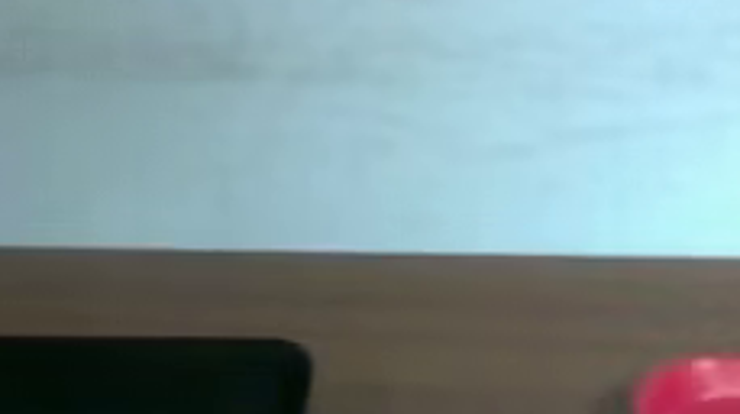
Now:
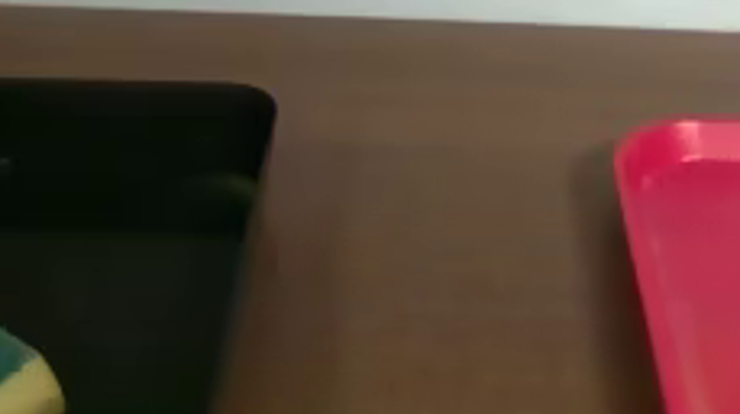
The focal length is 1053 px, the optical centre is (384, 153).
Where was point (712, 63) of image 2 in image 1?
[727, 290]
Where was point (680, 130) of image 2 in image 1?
[699, 368]
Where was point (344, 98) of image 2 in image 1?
[375, 338]
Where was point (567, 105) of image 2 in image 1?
[588, 340]
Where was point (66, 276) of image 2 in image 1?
out of view
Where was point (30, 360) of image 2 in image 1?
out of view
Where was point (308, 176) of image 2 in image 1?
out of view
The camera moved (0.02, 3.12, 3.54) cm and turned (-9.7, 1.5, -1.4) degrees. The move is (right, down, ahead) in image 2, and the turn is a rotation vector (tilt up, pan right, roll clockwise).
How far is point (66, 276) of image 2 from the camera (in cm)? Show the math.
Same point in image 1: out of view, so can't triangulate
Depth by eye ~ 40.7 cm
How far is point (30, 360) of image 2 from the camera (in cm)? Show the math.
Same point in image 1: out of view, so can't triangulate
Depth by eye ~ 32.2 cm
